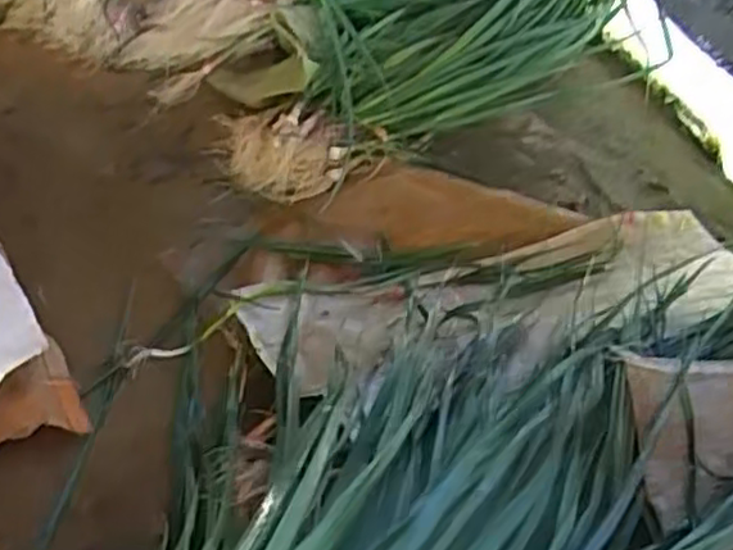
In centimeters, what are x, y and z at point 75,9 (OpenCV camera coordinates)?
(-37.0, -33.7, 105.3)

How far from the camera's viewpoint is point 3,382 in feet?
2.281

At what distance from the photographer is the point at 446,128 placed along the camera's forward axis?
39.53 inches

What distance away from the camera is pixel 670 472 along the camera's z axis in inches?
20.78

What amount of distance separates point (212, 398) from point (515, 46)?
0.564 m

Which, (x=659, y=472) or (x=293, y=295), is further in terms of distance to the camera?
(x=293, y=295)

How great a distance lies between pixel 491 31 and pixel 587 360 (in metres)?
0.554

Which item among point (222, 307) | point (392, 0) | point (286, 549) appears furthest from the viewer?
point (392, 0)

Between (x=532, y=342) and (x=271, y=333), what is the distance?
0.240 metres

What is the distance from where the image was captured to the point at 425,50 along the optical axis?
3.363 feet

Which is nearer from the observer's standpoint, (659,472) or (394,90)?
(659,472)

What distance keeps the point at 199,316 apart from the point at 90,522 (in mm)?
229

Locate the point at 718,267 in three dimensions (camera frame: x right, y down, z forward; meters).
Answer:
(0.339, -0.007, 0.824)

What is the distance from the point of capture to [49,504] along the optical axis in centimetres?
67.5

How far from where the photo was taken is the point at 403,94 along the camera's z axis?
101.4cm

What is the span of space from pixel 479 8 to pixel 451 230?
0.329m

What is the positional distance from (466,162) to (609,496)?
0.580 metres

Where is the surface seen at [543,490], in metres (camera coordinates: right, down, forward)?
(0.106, 0.129, 0.497)

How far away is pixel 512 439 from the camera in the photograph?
53.9cm

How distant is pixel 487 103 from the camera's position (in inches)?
39.89

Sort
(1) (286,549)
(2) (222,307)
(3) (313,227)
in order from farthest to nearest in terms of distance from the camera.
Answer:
(3) (313,227) → (2) (222,307) → (1) (286,549)

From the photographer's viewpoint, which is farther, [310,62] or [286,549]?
[310,62]

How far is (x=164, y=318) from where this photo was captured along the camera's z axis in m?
0.853
